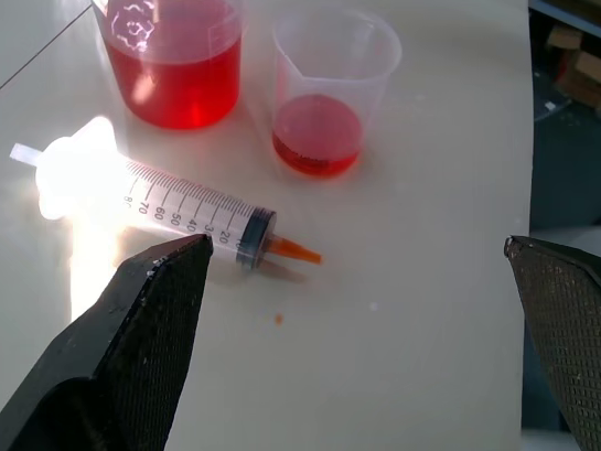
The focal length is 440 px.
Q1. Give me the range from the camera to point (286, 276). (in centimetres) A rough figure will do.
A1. 26 cm

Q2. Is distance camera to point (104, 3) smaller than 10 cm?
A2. no

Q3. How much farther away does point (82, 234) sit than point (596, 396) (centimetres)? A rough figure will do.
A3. 20 cm

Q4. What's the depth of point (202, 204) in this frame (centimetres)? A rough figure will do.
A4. 25 cm

